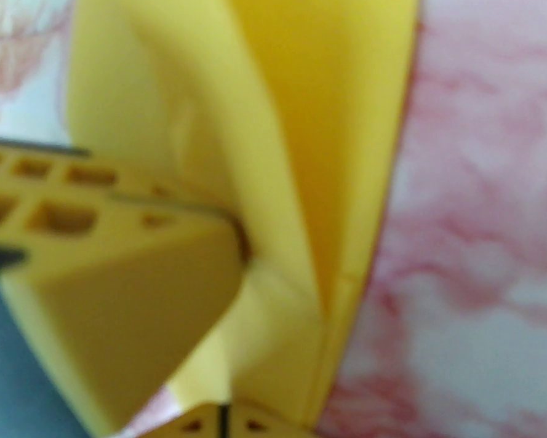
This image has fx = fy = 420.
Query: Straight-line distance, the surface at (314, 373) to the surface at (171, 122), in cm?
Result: I'd say 5.7 cm.
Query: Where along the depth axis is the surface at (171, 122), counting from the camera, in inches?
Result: About 3.2 in.
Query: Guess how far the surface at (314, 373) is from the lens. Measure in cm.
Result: Roughly 7.1 cm.
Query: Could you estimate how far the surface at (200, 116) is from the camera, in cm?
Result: The depth is 7.4 cm.
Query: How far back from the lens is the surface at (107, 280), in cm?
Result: Approximately 4.9 cm.
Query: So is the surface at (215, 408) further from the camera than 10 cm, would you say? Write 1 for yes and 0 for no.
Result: 0
